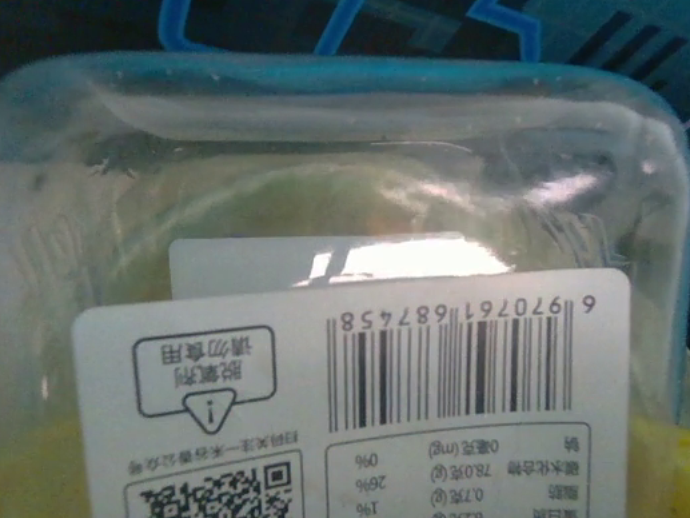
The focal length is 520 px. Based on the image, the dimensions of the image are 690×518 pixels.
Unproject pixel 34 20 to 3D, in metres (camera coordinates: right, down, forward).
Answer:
(-0.204, -0.157, 0.341)

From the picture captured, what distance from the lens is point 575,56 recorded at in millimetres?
466

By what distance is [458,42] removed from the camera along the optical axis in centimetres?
42.6

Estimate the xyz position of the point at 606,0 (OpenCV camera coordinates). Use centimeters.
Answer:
(21.6, -21.3, 41.3)

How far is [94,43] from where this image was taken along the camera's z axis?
0.364 meters

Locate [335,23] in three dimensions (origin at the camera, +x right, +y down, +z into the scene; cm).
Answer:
(-0.7, -17.8, 38.7)

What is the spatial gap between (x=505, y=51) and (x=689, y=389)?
32.7 cm

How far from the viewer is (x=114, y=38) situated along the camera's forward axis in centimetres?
36.3

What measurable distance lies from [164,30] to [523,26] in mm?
284

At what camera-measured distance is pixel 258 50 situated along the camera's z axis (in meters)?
0.396

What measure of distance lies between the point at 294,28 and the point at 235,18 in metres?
0.044

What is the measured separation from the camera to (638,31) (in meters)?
0.450

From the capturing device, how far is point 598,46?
18.07 inches

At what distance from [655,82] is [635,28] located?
0.322ft

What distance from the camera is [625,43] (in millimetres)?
461

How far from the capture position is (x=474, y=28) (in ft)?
1.364
